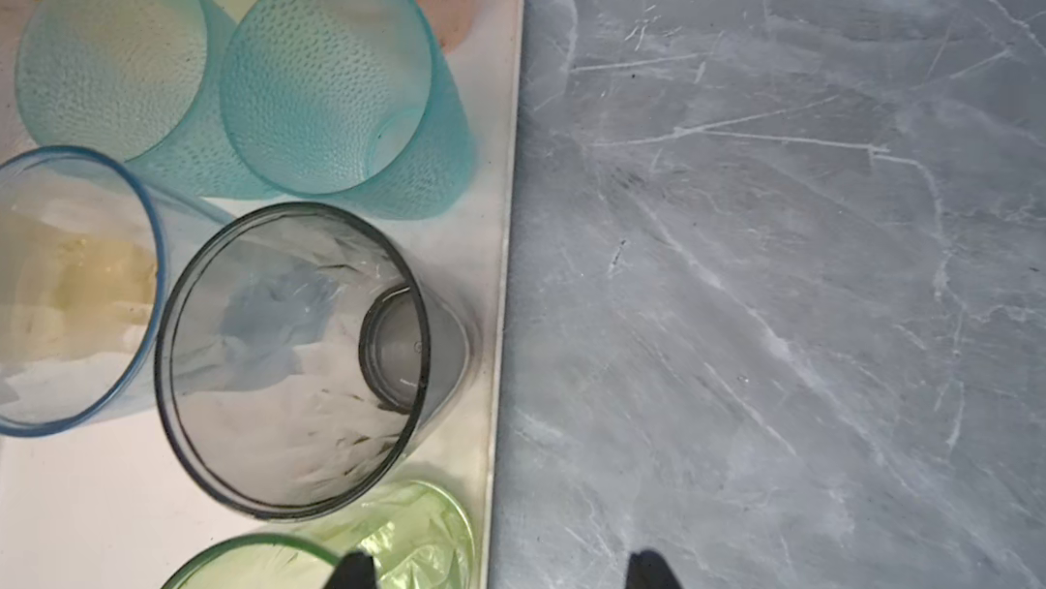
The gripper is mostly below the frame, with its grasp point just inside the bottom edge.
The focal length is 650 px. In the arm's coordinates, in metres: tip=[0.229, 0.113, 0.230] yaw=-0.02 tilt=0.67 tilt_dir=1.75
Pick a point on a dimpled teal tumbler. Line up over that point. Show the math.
Dimpled teal tumbler: pixel (337, 89)
Spot straight below the gripper: (578, 419)
Offset right in the image ~ -0.074 m
Offset up in the image ~ 0.114 m
Image right, in the arm's axes = (cos(yaw), sin(yaw)) = (cos(-0.02), sin(-0.02)) = (1.000, -0.020)
Image up, in the arm's axes = (-sin(yaw), cos(yaw)) = (0.020, 1.000)
Move = offset right * image right + offset up * image up = -0.074 * (1.000, -0.020) + 0.114 * (0.020, 1.000) = (-0.072, 0.115) m
Target = tip + move = (0.229, 0.113) + (-0.072, 0.115) = (0.157, 0.228) m
Length of the move = sqrt((-0.072)**2 + 0.115**2) = 0.136 m
Lined up to begin with (within 0.02 m)? 0.136 >= 0.02, so no
